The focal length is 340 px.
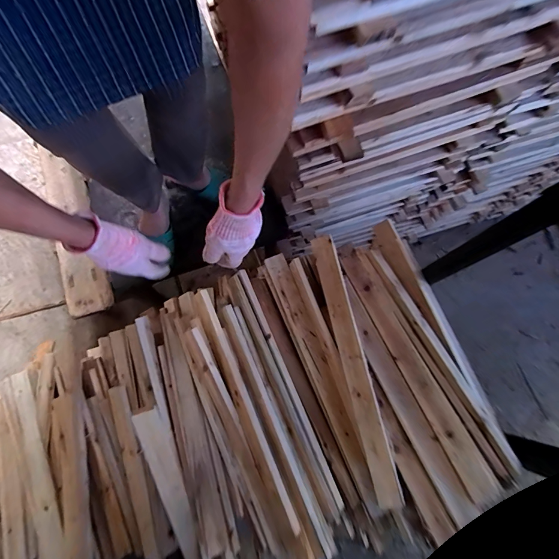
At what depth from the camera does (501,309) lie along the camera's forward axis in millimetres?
1563

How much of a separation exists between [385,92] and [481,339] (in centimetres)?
137.1

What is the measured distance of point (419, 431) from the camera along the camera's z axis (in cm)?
59.0

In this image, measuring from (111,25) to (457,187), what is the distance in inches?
37.28

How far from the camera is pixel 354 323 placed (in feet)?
2.101

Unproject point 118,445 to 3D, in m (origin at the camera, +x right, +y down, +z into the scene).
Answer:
(-0.366, 0.379, 0.770)

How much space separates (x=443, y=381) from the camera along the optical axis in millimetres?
631

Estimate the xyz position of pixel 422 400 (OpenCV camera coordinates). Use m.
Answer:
(0.253, 0.215, 0.598)

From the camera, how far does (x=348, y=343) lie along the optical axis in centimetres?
63.1

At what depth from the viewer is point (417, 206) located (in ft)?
3.736

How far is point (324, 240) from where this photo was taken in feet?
2.182

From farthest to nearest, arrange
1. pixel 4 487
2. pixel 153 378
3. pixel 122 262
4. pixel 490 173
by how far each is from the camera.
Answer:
pixel 490 173
pixel 4 487
pixel 153 378
pixel 122 262

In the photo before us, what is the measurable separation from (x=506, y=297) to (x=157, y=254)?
1.622 meters

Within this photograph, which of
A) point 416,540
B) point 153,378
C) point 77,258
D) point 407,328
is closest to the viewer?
point 407,328

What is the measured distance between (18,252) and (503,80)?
74.19 inches

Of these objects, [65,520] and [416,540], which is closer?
[65,520]

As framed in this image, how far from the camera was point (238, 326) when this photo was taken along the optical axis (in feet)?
2.284

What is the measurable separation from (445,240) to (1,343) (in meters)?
2.063

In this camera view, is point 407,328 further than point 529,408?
No

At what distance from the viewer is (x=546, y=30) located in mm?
513

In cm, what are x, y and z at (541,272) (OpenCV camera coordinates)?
(120.2, -3.2, 155.0)

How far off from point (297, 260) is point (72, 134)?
429 millimetres

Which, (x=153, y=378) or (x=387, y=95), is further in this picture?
(x=153, y=378)
